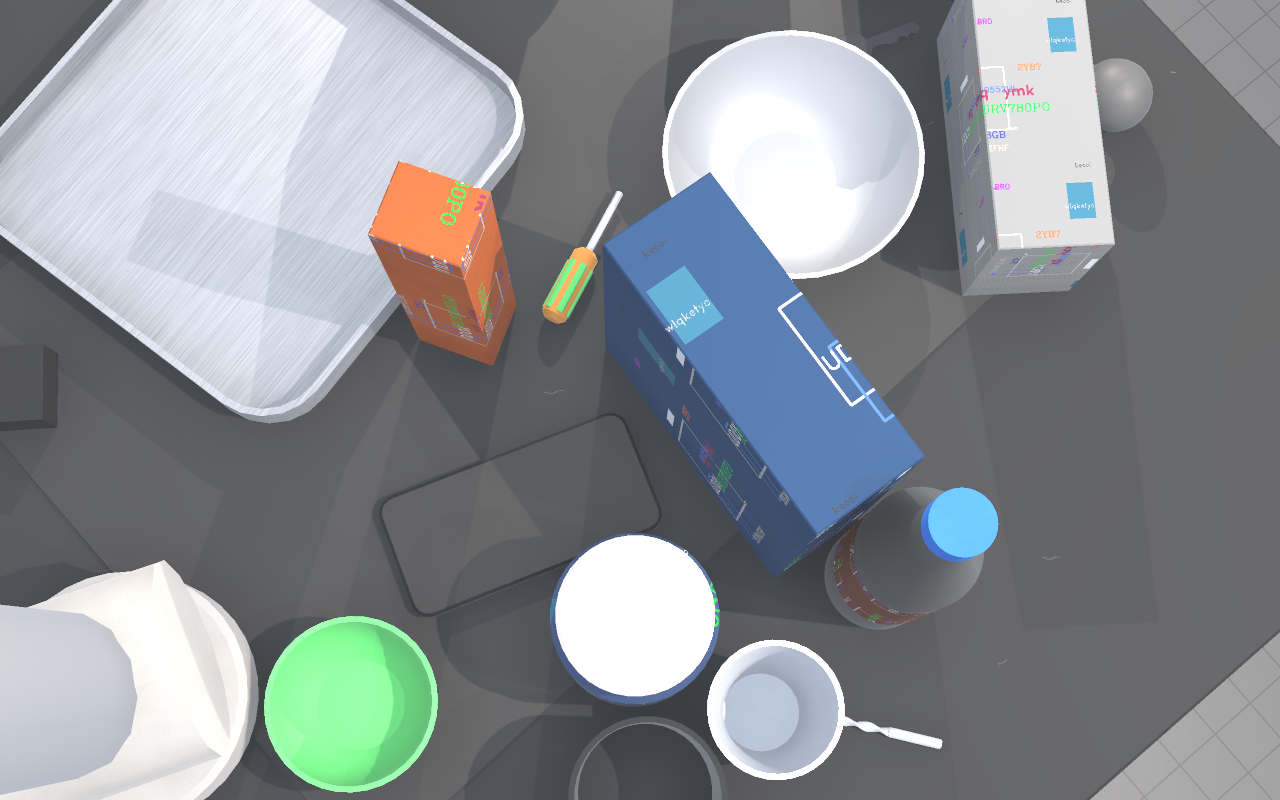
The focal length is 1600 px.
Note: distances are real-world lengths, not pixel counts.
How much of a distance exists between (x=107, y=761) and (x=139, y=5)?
466 millimetres

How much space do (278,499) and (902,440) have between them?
14.86 inches

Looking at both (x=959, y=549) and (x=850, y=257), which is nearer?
(x=959, y=549)

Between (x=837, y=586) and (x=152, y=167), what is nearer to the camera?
(x=837, y=586)

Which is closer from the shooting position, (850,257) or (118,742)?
(118,742)

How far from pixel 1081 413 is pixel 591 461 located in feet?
0.939

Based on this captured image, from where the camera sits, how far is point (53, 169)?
94.6cm

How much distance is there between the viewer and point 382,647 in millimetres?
881

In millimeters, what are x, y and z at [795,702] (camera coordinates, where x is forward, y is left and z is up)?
(888, -86, -168)

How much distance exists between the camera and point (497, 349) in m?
0.923

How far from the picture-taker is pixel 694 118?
36.69 inches

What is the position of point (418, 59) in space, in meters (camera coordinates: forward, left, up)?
(0.964, 0.134, 0.206)

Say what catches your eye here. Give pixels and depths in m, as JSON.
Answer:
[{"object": "phone", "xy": [518, 514], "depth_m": 0.902}, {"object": "bowl", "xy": [801, 146], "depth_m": 0.955}]

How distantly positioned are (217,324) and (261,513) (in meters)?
0.114

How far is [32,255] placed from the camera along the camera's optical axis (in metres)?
0.916

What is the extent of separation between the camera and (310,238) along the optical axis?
0.939 m

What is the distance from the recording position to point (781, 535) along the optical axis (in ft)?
2.606

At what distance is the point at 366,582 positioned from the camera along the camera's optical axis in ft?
2.956
